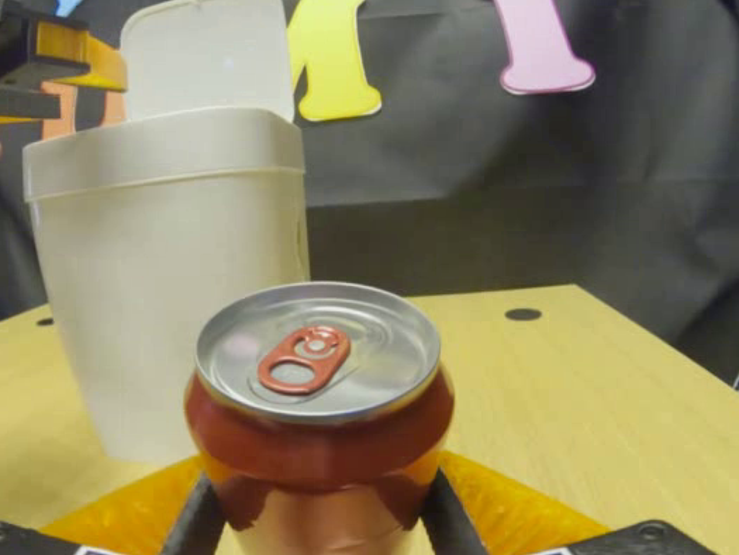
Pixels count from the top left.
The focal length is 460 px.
the white plastic desktop garbage bin at 169,285 depth (from camera): 282 mm
dist the light wooden counter at 634,412 to the white plastic desktop garbage bin at 169,285: 416 mm
lens-to-light wooden counter at 634,412 distance: 352 mm
sensor-to-pixel 365,502 distance: 91 mm
